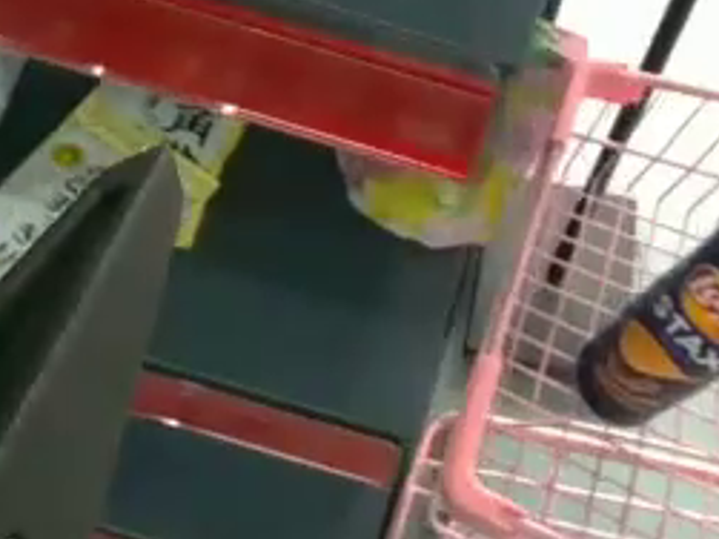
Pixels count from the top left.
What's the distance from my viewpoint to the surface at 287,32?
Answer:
322 millimeters
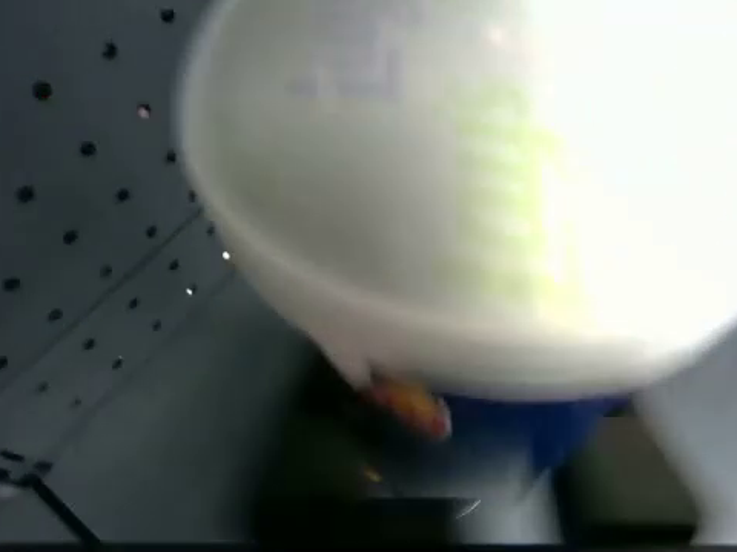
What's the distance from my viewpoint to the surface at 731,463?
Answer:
213 millimeters
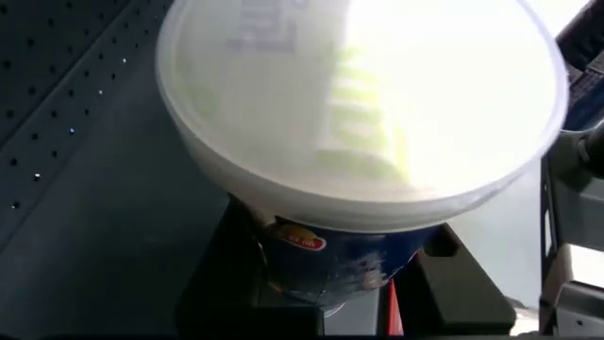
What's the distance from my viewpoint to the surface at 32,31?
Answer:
243 millimeters
